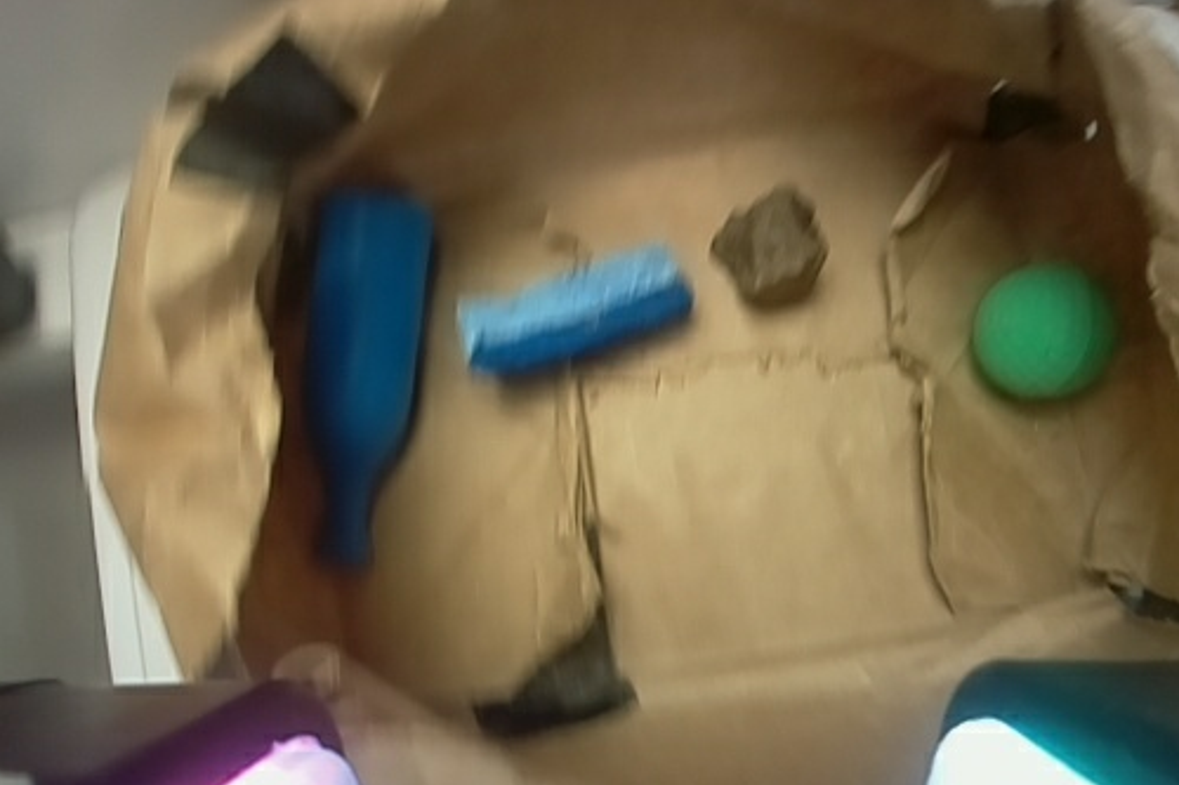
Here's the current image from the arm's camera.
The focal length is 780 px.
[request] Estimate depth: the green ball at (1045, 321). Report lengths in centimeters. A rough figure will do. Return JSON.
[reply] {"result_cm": 22}
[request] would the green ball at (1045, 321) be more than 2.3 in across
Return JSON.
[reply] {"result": false}
